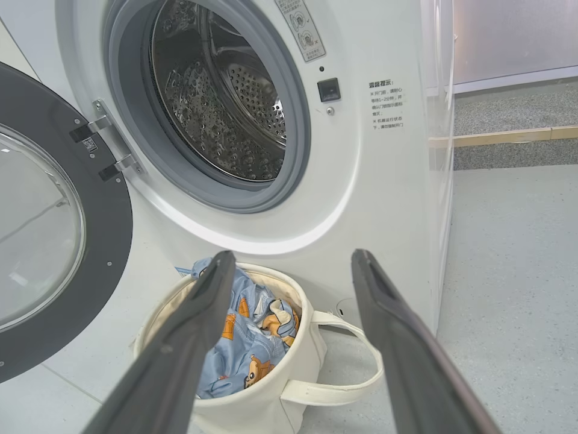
which one closer to camera, the surface at (229,181) or the surface at (558,82)?
the surface at (229,181)
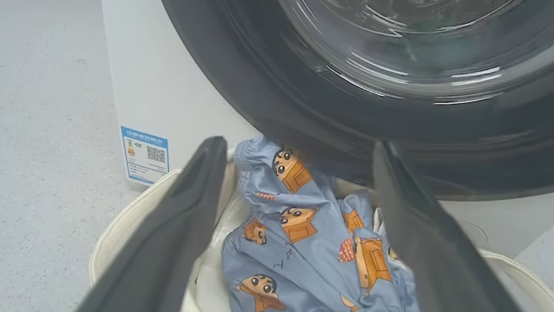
which one closer to camera, the surface at (207,19) or the surface at (70,207)?
the surface at (207,19)
